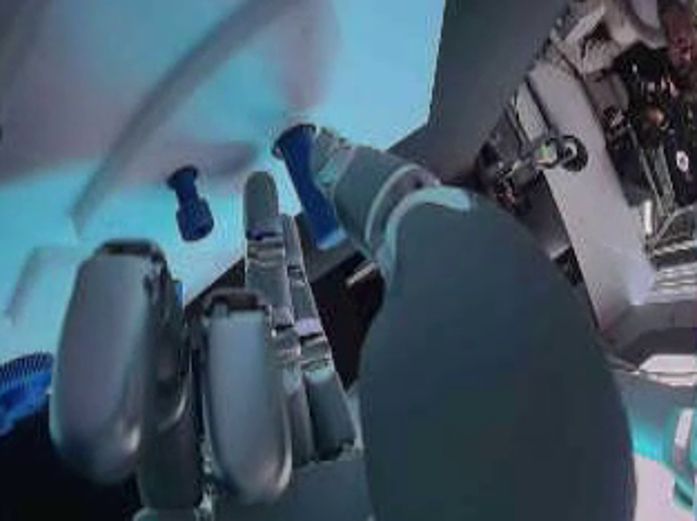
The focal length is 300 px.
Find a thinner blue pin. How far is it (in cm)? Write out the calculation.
Position in the image: (194, 221)
Edge pixels: (178, 171), (200, 236)
Span in the image = √((200 - 178)² + (236 - 171)²) = 69 px
Real span ≈ 2.2 cm
Distance = focal length × real span / span in the image = 300 × 2.2 / 69 = 9.6 cm
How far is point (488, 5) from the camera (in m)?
0.124
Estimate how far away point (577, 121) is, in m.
2.233
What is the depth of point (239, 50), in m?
0.072
